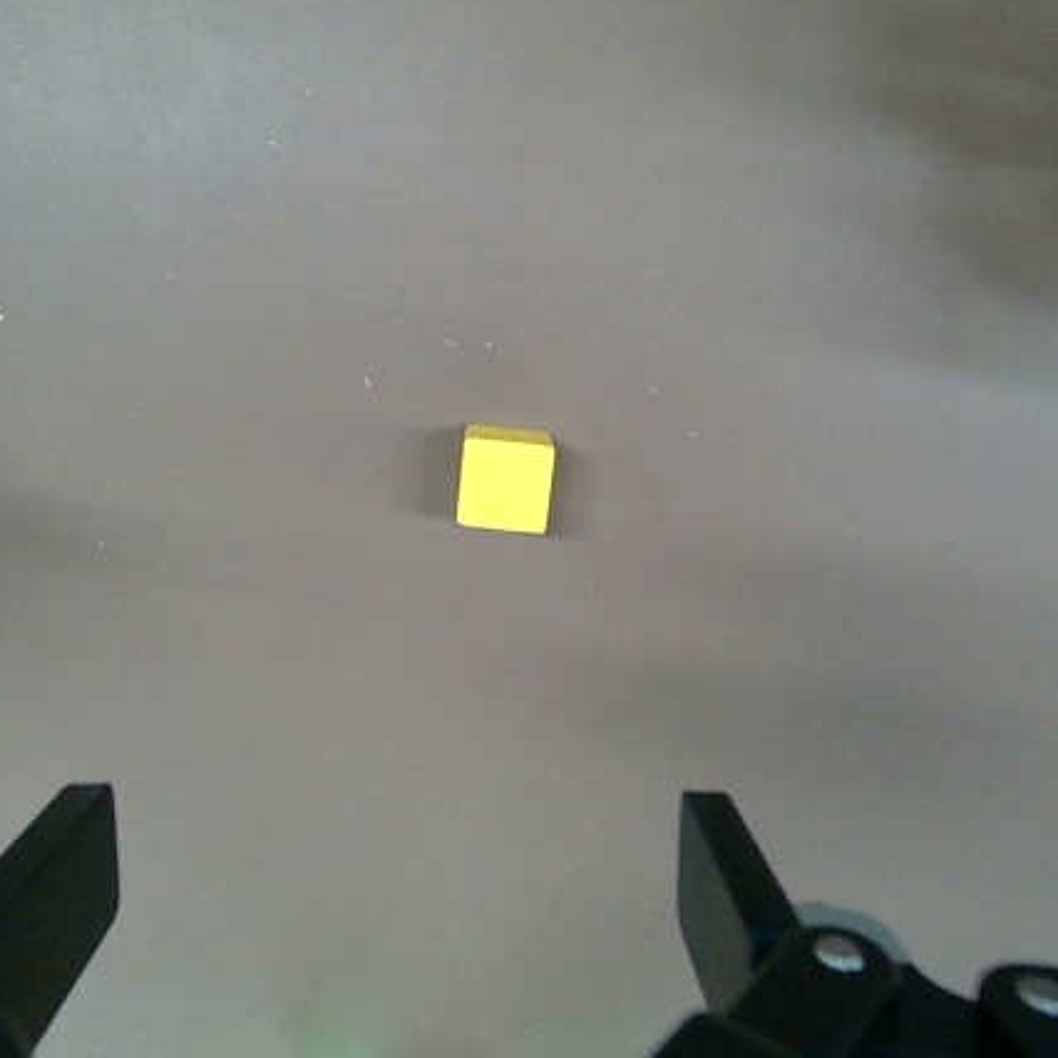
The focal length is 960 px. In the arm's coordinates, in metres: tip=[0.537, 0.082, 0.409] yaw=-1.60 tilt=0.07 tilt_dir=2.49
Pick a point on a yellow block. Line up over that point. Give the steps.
Yellow block: at (505, 473)
Spot straight below the gripper: (470, 461)
Error right in the picture: about 0.019 m
Error up in the picture: about -0.007 m
Picture right, in the arm's axes = (cos(yaw), sin(yaw)) = (cos(-1.60), sin(-1.60)) = (-0.029, -1.000)
Picture up, in the arm's axes = (-sin(yaw), cos(yaw)) = (1.000, -0.029)
Move = error right * picture right + error up * picture up = 0.019 * (-0.029, -1.000) + (-0.007) * (1.000, -0.029) = (-0.008, -0.019) m
New position = tip + move = (0.537, 0.082) + (-0.008, -0.019) = (0.529, 0.063) m
Length of the move = sqrt((-0.008)^2 + (-0.019)^2) = 0.021 m
Lined up before the move (within 0.02 m)? 0.021 >= 0.02, so no
